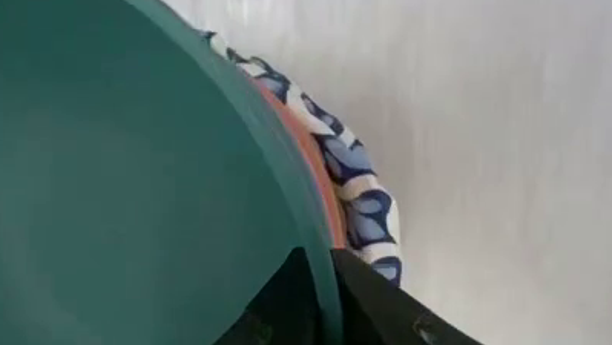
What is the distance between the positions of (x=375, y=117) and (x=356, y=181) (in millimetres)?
67

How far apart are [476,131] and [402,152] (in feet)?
0.12

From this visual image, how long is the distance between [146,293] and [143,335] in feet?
0.04

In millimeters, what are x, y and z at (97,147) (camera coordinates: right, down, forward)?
(-53, -6, 123)

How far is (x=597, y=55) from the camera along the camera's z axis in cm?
22.9

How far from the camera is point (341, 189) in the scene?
0.18 m

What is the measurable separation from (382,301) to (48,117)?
9.4cm

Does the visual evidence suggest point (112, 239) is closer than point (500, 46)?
Yes

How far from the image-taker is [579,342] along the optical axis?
0.780 feet

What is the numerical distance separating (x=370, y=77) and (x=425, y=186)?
58 millimetres

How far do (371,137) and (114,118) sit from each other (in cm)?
14.7

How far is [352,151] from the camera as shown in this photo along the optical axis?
187mm

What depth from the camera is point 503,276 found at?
24.0 centimetres

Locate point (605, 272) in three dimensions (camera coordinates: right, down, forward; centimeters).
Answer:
(13.8, 4.6, 23.5)

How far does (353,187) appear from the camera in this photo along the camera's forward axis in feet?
0.60

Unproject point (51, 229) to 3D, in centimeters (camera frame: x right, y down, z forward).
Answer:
(-7.0, 1.6, 13.1)

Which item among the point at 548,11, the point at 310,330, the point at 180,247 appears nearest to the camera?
the point at 310,330

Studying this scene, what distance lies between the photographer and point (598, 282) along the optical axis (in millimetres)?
235

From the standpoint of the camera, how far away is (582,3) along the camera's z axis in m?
0.23

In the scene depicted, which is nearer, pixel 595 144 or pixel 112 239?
pixel 112 239

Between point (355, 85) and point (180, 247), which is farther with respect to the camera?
point (355, 85)

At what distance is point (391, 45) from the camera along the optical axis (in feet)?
0.79

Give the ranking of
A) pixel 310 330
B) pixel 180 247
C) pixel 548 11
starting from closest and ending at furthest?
1. pixel 310 330
2. pixel 180 247
3. pixel 548 11
